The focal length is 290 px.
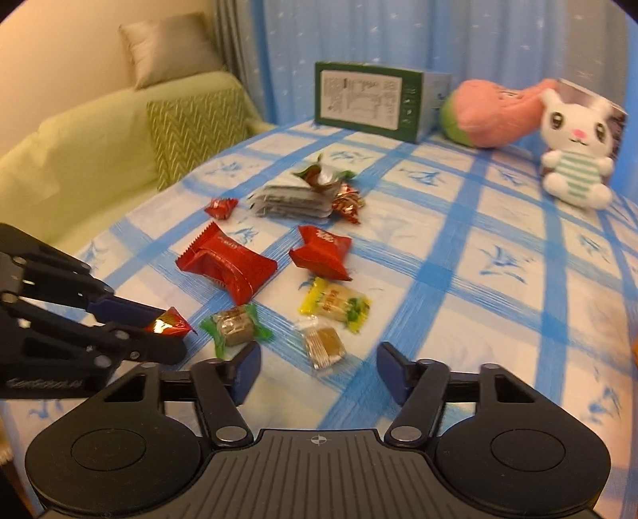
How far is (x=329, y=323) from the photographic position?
0.198m

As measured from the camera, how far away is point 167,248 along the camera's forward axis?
10.33 inches

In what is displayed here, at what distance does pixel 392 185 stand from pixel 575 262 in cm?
23.2

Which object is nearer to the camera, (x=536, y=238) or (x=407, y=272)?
(x=407, y=272)

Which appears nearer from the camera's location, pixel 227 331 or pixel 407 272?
pixel 227 331

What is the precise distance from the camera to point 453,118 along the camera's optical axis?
42.5 centimetres

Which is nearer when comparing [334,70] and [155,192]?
[334,70]

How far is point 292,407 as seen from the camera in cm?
15.6

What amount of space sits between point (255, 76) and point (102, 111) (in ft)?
2.257

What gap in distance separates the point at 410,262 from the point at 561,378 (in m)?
0.156

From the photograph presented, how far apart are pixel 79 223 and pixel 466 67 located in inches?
55.06

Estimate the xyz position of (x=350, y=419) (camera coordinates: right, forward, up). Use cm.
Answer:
(1.8, 15.0, -7.8)

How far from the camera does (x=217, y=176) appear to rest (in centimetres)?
36.7

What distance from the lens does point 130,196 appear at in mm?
1027

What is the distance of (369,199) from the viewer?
1.022 ft

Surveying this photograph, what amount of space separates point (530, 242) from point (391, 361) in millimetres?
252

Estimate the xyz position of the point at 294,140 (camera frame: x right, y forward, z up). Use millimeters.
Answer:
(-36, 450, 219)

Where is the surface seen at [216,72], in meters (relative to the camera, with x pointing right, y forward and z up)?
(-0.452, 1.065, 0.914)

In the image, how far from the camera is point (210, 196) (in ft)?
1.088

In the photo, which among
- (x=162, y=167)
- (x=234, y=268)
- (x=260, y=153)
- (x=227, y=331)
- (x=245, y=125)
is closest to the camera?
(x=227, y=331)

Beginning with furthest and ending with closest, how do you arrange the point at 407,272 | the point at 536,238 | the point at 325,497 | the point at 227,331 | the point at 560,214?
the point at 560,214
the point at 536,238
the point at 407,272
the point at 227,331
the point at 325,497

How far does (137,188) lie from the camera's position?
103.5cm

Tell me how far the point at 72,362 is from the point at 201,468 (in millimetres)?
82
